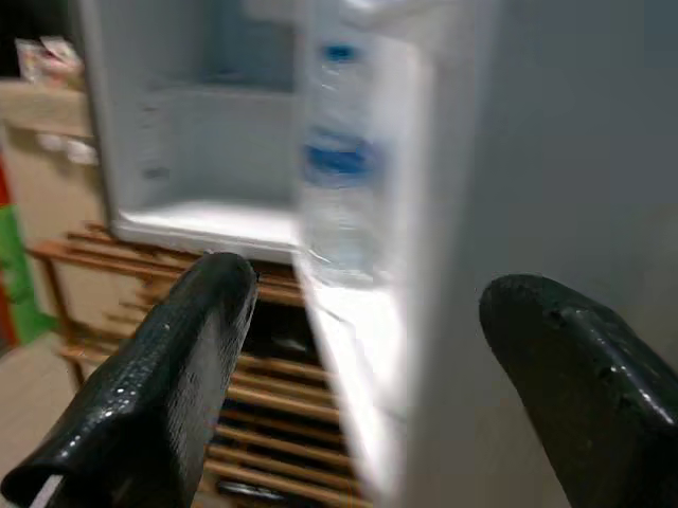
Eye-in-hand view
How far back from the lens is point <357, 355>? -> I'd estimate 13.2 in.
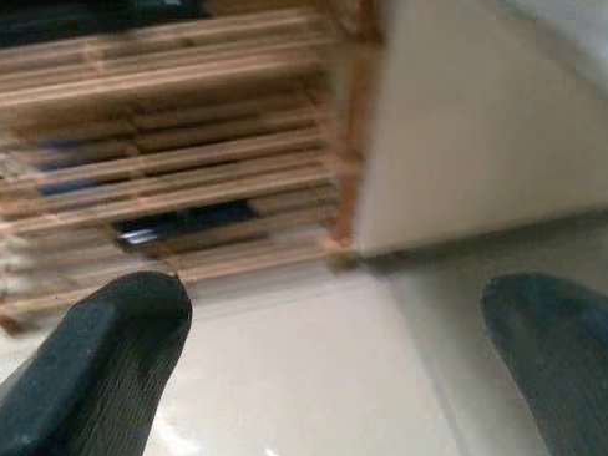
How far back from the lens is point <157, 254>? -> I'd estimate 34.5 in.
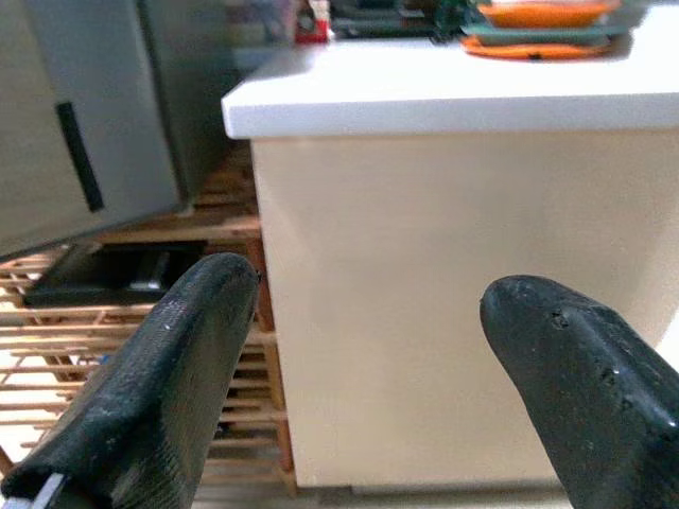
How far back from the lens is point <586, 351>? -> I'd estimate 2.7 in.
